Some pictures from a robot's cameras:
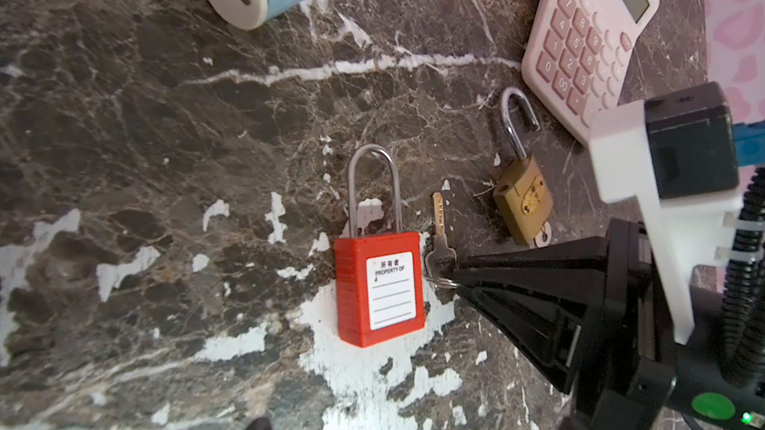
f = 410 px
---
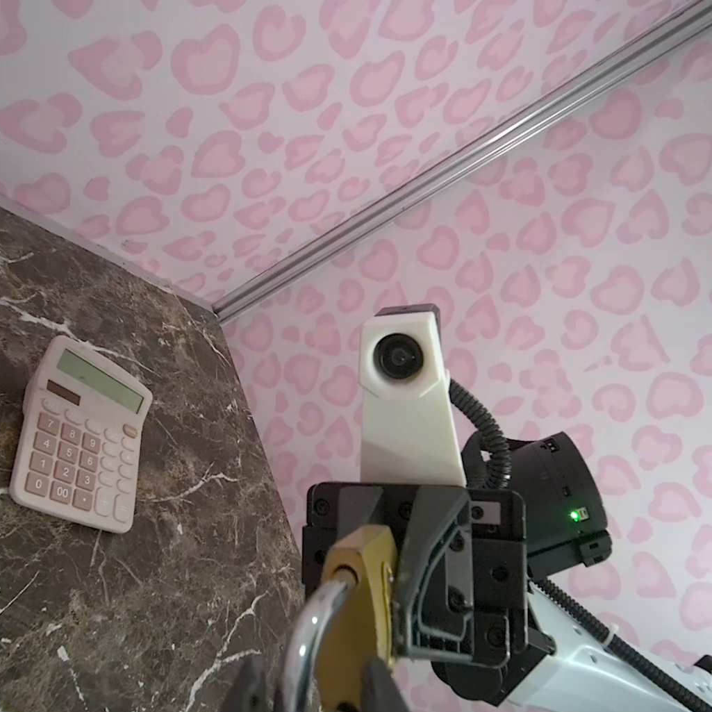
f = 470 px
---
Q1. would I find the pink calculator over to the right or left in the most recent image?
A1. Left

